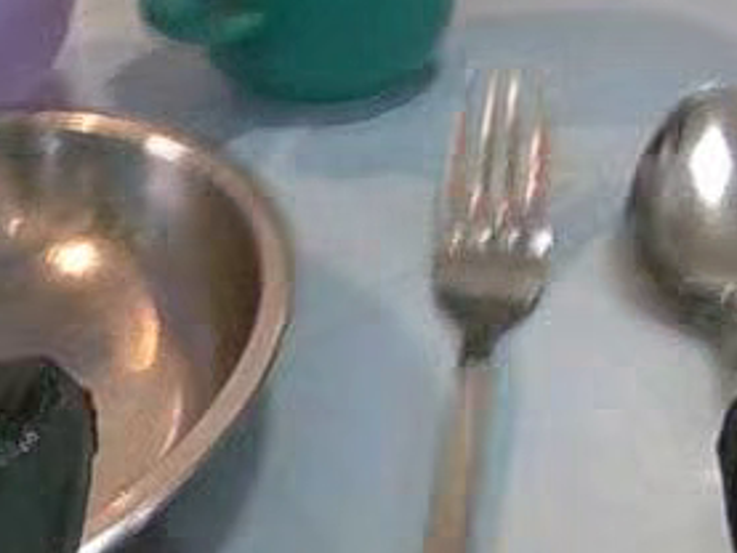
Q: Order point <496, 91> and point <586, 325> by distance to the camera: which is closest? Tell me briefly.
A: Point <586, 325>, it seems.
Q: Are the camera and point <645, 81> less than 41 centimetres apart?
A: yep
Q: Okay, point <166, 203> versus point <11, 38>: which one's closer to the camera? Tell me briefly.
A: point <166, 203>
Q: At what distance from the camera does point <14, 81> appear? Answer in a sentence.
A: Point <14, 81> sits about 26.2 centimetres away.
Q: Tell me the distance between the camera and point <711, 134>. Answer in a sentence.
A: I'd say 21.7 centimetres.
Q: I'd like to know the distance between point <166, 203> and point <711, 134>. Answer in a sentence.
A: It's about 10.7 centimetres.
